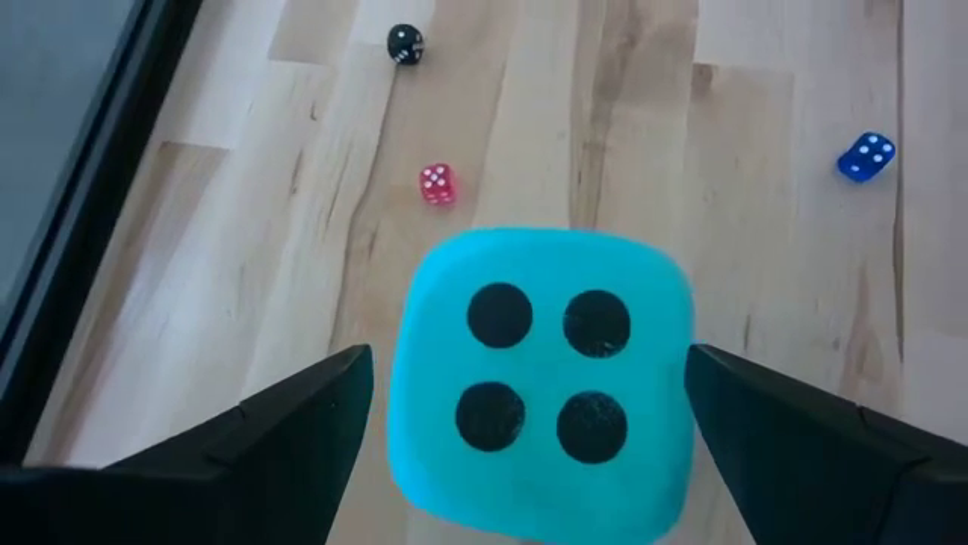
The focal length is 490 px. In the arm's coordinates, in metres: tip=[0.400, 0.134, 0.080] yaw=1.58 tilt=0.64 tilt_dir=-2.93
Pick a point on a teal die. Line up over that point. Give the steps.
Teal die: at (540, 383)
Where the gripper would land: (537, 368)
Error right in the picture: about 0.000 m
Error up in the picture: about -0.004 m
Picture right, in the arm's axes = (cos(yaw), sin(yaw)) = (cos(1.58), sin(1.58)) = (-0.009, 1.000)
Picture up, in the arm's axes = (-sin(yaw), cos(yaw)) = (-1.000, -0.009)
Move = error right * picture right + error up * picture up = 0.000 * (-0.009, 1.000) + (-0.004) * (-1.000, -0.009) = (0.004, 0.000) m
Goal = tip + move = (0.400, 0.134) + (0.004, 0.000) = (0.404, 0.134) m
Length of the move = sqrt(0.004^2 + 0.000^2) = 0.004 m
Lined up before moving (within 0.02 m)? 0.004 < 0.02, so yes
